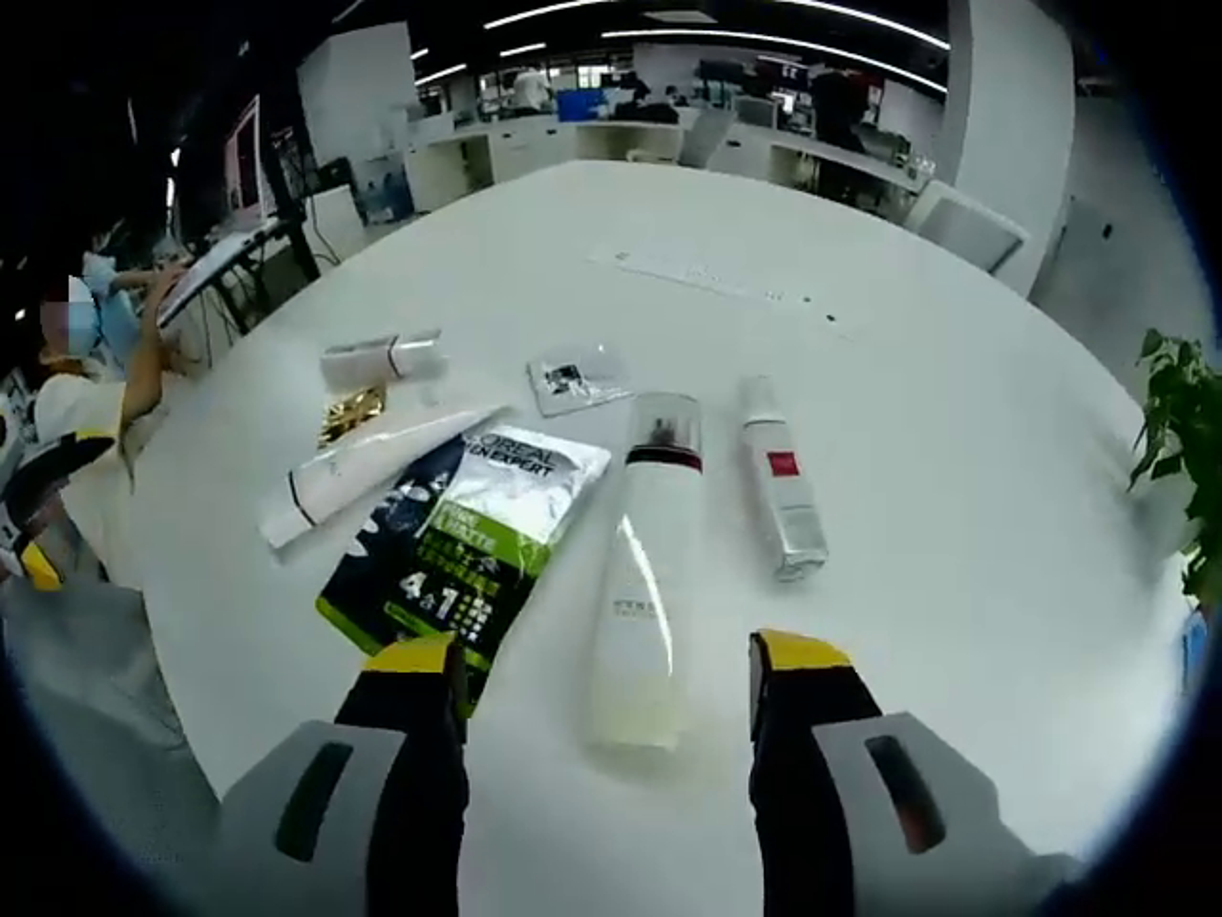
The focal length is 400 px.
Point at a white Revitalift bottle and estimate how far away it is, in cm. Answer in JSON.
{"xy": [638, 686], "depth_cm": 12.4}
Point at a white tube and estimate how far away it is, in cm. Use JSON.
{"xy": [350, 469], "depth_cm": 21.0}
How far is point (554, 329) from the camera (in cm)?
32.2
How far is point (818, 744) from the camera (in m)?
0.050
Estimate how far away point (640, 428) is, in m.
0.200
